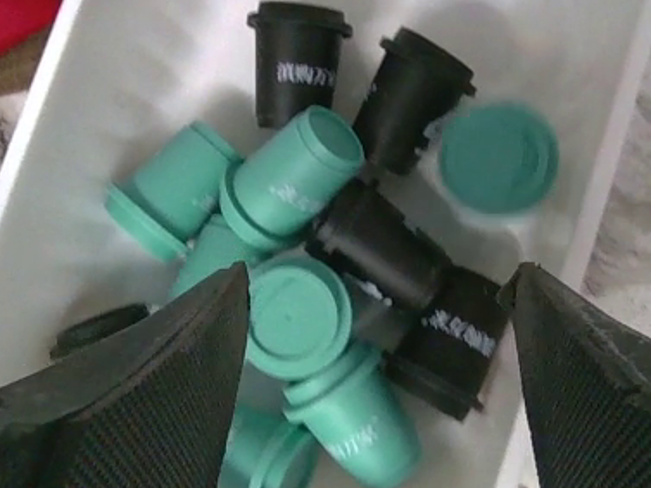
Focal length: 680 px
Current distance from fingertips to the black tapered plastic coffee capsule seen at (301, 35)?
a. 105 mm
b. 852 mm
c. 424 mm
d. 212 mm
a. 105 mm
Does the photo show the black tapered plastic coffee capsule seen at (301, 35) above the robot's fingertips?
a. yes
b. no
a. yes
